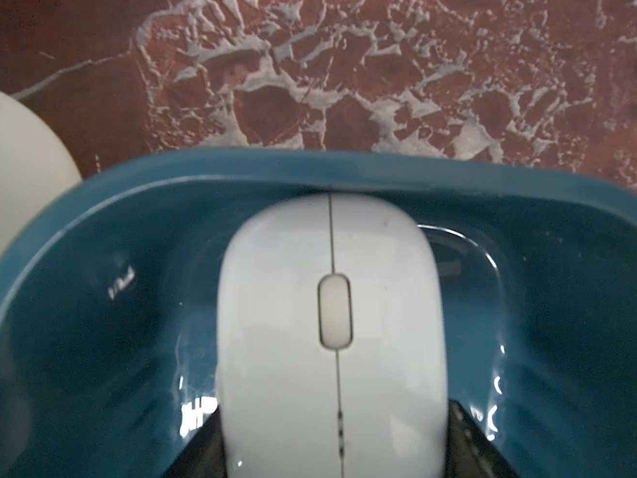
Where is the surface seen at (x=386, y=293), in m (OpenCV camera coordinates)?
(0.017, 0.012, 0.080)

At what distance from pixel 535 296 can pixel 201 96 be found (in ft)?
0.466

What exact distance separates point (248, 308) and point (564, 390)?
111 mm

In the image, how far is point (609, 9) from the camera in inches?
4.75

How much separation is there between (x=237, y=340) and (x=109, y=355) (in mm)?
49

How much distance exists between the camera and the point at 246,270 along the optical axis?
8.0 cm

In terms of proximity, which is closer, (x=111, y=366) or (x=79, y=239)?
(x=79, y=239)

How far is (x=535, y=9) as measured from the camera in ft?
0.396

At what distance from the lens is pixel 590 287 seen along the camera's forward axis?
0.093 metres

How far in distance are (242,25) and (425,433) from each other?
136 millimetres

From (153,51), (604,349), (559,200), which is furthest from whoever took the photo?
(153,51)

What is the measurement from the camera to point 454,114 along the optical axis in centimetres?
12.6

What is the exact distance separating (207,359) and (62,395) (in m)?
0.048

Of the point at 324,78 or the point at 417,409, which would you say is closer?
the point at 417,409

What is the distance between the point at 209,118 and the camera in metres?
0.124

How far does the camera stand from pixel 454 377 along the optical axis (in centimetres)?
13.6

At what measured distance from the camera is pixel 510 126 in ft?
0.415

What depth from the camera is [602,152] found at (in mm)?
128

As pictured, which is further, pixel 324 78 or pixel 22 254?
pixel 324 78

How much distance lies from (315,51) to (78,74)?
8.5cm

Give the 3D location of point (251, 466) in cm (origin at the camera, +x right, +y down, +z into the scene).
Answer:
(-1.6, 5.0, 8.0)

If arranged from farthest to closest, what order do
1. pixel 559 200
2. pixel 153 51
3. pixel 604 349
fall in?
pixel 153 51, pixel 604 349, pixel 559 200

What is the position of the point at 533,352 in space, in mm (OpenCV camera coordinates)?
(84, 41, 123)
